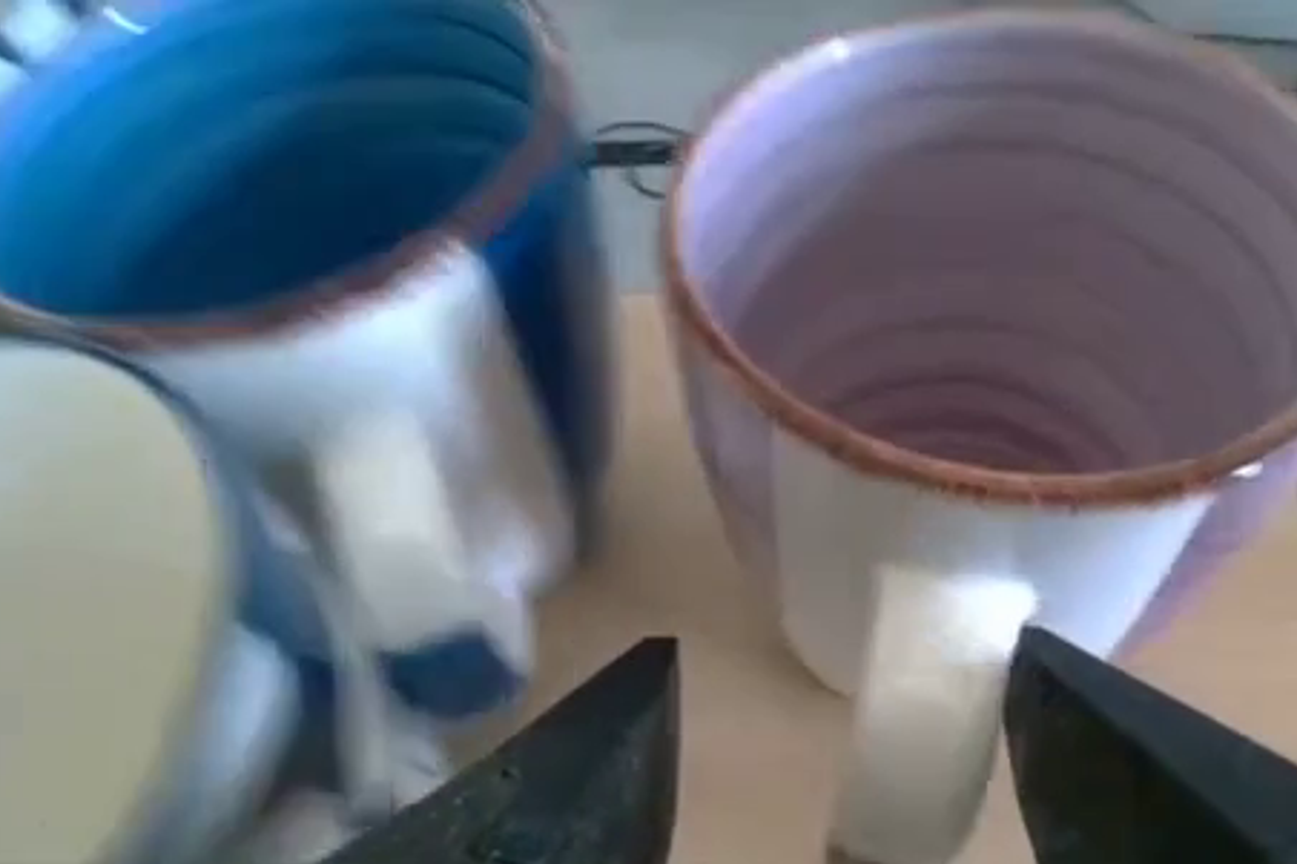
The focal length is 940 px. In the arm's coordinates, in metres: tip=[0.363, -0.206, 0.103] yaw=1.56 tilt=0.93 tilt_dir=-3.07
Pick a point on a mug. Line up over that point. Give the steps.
Mug: at (271, 196)
Where the gripper would land: (847, 679)
Gap right in the image ≈ -0.100 m
Gap up in the image ≈ 0.096 m
Image right, in the arm's axes = (cos(yaw), sin(yaw)) = (cos(1.56), sin(1.56)) = (0.011, 1.000)
Image up, in the arm's axes = (-sin(yaw), cos(yaw)) = (-1.000, 0.011)
Move = gap right × image right + gap up × image up = -0.100 × (0.011, 1.000) + 0.096 × (-1.000, 0.011) = (-0.097, -0.099) m
Target = tip + move = (0.363, -0.206) + (-0.097, -0.099) = (0.266, -0.305) m
Distance to move = √((-0.097)² + (-0.099)²) = 0.139 m
Lined up to begin with (within 0.02 m)? 0.139 ≥ 0.02, so no
